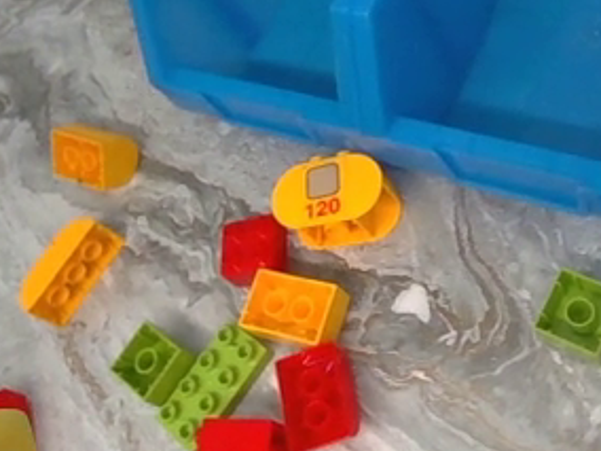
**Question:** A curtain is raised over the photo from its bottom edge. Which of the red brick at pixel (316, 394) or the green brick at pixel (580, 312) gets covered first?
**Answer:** The red brick

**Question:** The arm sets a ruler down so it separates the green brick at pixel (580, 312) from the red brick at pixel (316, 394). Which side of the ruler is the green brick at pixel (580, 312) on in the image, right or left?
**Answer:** Right

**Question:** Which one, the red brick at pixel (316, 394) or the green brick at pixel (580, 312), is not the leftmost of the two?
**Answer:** The green brick

